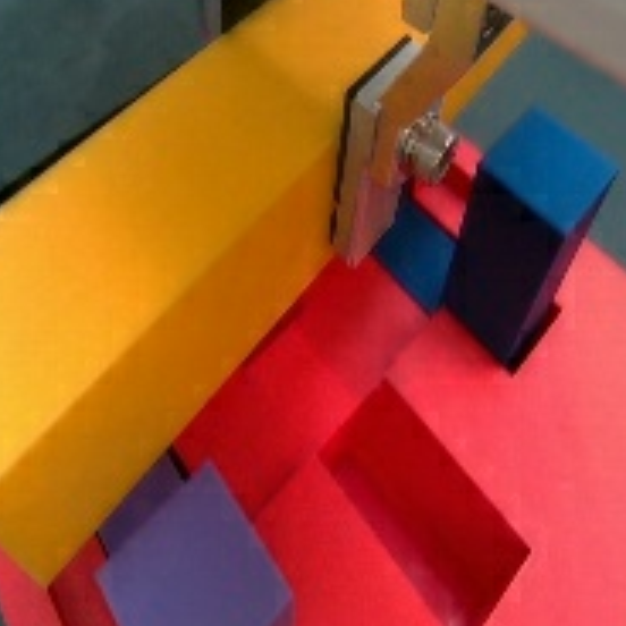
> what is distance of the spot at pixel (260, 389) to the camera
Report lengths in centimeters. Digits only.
20.3
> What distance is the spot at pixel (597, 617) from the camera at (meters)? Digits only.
0.165
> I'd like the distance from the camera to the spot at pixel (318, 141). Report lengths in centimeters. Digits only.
11.3
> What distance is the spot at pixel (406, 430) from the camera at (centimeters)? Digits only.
19.9
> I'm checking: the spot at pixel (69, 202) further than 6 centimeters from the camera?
yep
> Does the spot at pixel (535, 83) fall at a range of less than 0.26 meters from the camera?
nope
